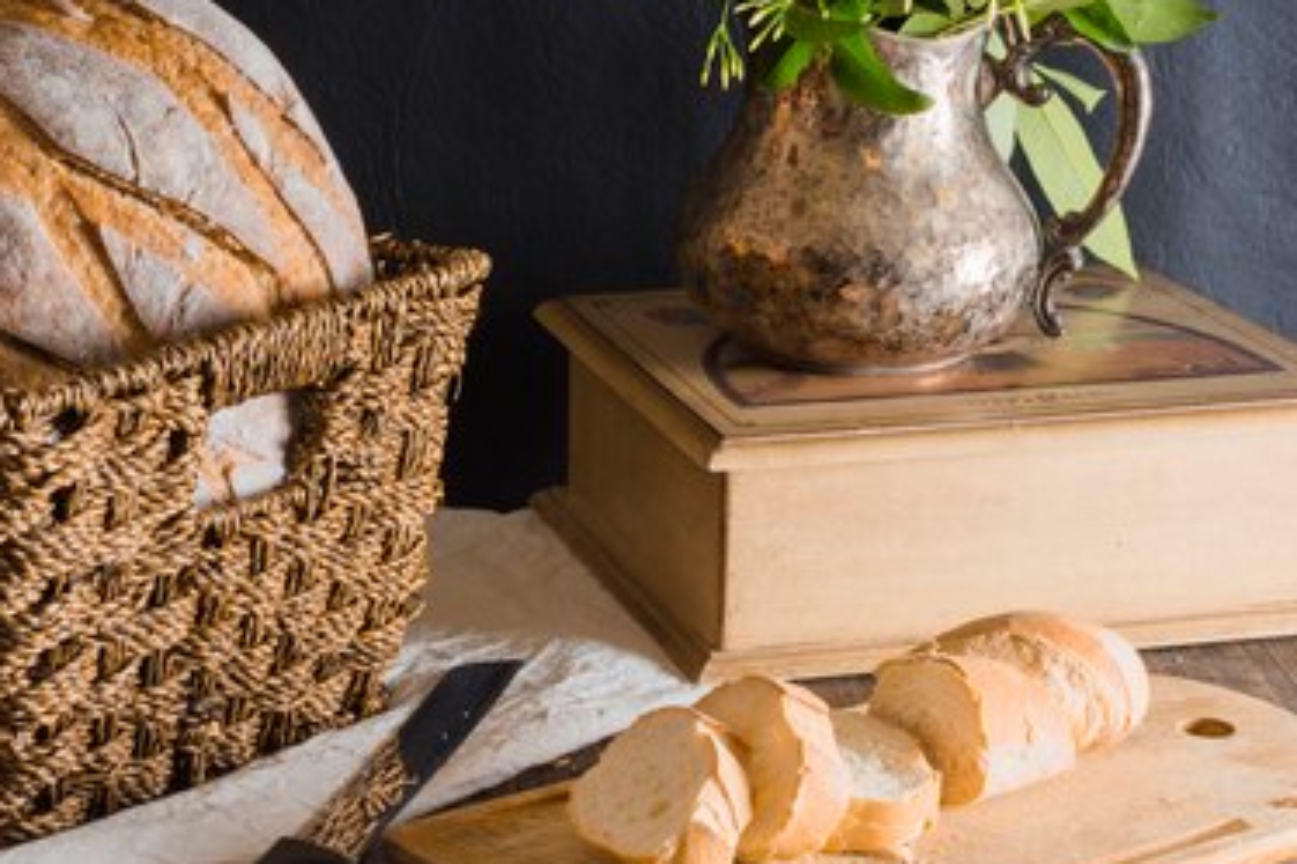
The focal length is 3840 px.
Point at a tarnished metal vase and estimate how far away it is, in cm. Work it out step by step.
Position in the image: (886, 216)
Endpoints: (684, 282), (1142, 133)
Span in the image = sqrt((1142 - 684)**2 + (282 - 133)**2) = 482 px
Actual span ~ 19.0 cm
Depth = focal length * actual span / span in the image = 3840 * 19.0 / 482 = 151.4 cm
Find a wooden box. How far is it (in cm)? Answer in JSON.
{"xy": [962, 480], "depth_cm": 149.0}
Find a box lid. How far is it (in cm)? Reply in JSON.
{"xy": [976, 393], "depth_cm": 151.2}
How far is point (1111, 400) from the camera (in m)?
1.505
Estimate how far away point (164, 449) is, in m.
1.299
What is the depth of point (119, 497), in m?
1.285
